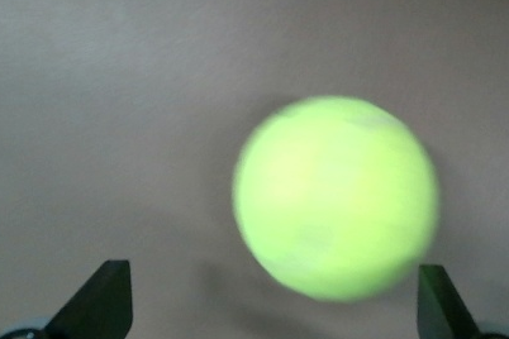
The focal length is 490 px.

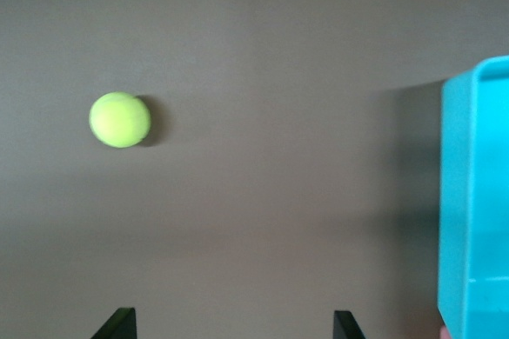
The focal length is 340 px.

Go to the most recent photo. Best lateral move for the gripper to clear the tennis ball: right.
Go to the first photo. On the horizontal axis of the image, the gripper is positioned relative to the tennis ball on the left.
